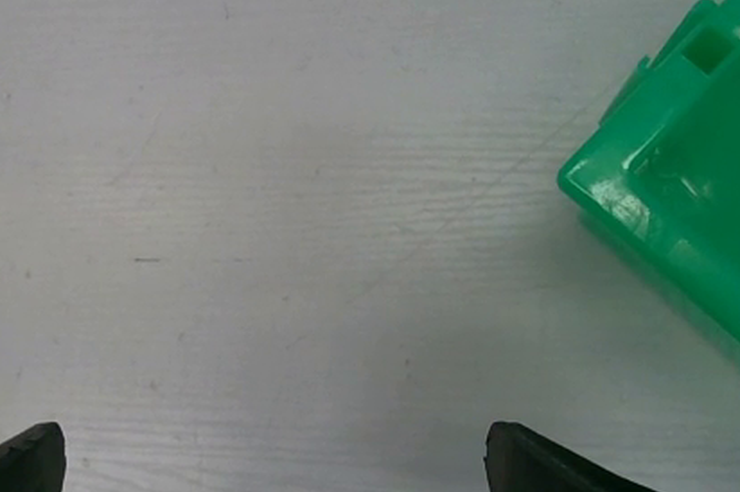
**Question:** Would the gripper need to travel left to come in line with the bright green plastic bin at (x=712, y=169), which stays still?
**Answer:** no

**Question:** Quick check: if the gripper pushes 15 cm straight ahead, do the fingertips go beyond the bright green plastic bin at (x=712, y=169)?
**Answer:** yes

